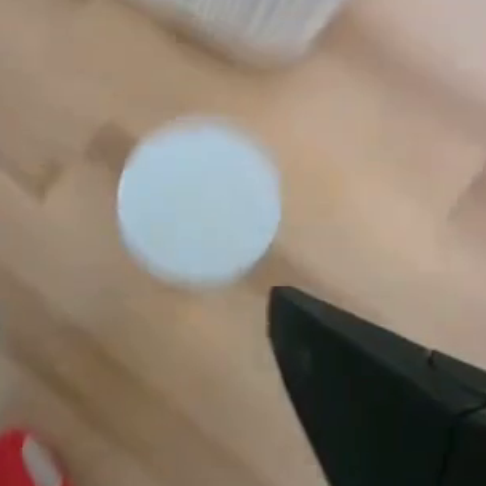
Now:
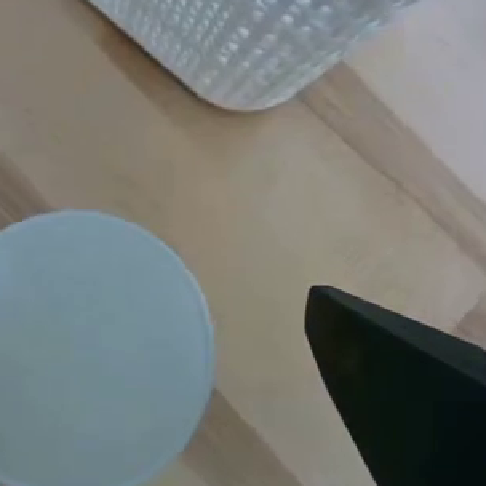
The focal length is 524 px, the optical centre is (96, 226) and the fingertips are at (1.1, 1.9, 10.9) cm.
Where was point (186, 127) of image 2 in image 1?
[238, 85]
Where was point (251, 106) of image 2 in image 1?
[290, 50]
